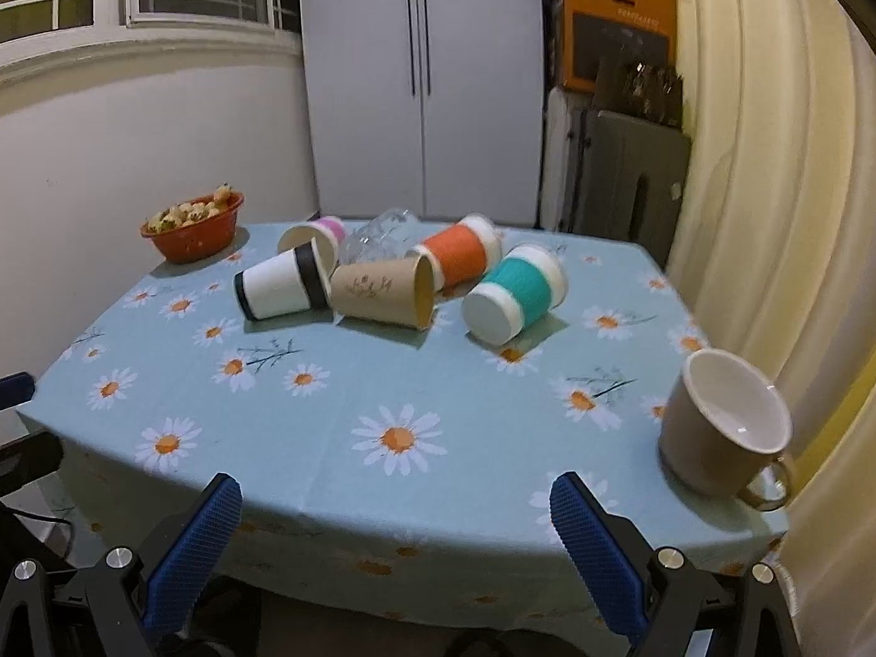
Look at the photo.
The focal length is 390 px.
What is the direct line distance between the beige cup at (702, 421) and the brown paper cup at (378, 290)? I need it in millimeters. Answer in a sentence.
The beige cup at (702, 421) and the brown paper cup at (378, 290) sit about 276 millimeters from each other.
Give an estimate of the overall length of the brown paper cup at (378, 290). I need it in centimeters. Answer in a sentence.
The longest side of the brown paper cup at (378, 290) is approximately 10 centimeters.
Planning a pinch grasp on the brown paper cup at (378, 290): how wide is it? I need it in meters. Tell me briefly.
The brown paper cup at (378, 290) is roughly 0.06 meters across.
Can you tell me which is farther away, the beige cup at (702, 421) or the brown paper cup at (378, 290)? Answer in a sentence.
Ranking the beige cup at (702, 421) and the brown paper cup at (378, 290) by depth, the farther comes out as the brown paper cup.
